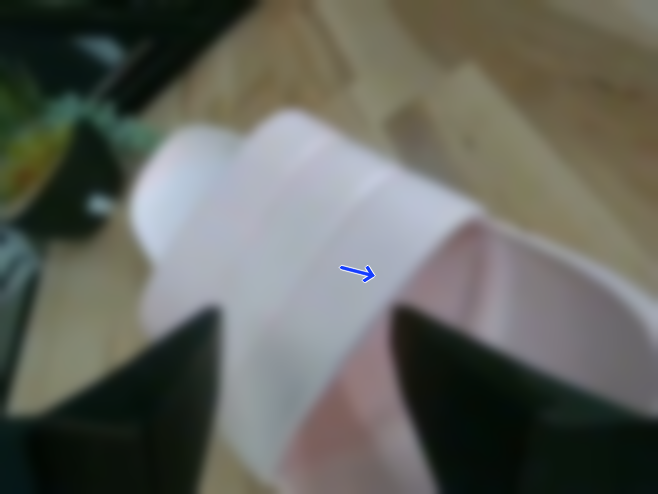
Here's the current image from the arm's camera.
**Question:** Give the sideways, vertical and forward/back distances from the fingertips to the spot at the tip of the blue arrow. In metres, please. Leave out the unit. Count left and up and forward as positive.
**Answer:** -0.014, 0.012, 0.001

